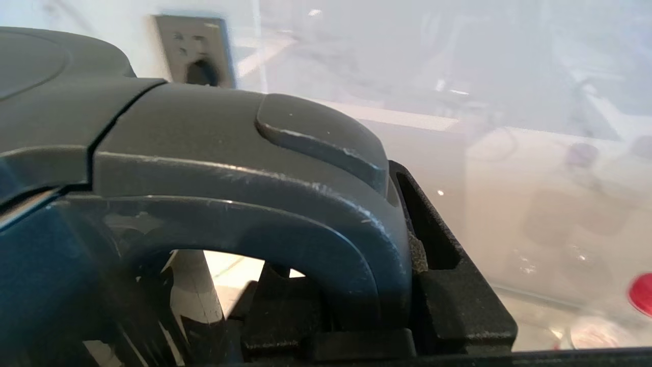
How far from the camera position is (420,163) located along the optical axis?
13.53 inches

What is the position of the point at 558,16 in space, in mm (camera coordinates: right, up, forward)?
(168, 123, 235)

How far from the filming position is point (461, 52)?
0.271 meters

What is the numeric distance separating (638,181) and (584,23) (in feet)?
0.481

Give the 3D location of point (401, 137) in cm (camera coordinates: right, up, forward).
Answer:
(7.5, 4.9, 33.5)

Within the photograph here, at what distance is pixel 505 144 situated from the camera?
301mm

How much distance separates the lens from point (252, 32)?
329mm

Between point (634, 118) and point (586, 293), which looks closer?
point (634, 118)

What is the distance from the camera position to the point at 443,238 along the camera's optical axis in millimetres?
89

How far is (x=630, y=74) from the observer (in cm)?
23.9

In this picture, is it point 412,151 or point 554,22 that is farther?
point 412,151

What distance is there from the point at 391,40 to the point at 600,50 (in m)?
0.154

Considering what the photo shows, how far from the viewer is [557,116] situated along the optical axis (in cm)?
27.2

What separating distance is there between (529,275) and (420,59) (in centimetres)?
27.5

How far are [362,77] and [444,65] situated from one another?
7.5cm

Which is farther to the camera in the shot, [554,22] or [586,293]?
[586,293]

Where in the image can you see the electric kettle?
(244,168)

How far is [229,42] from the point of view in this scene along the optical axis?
345 mm
